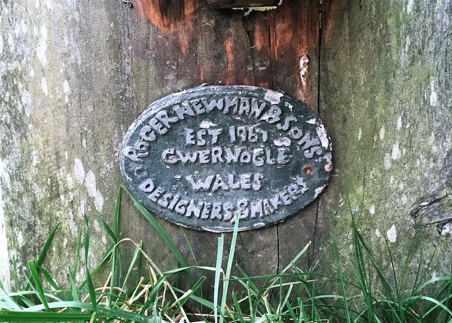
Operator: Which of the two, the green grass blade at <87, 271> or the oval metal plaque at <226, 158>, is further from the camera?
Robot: The oval metal plaque.
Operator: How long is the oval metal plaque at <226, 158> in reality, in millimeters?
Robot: 147 millimeters.
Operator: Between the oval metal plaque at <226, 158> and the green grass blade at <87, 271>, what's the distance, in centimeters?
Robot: 11.9 centimeters.
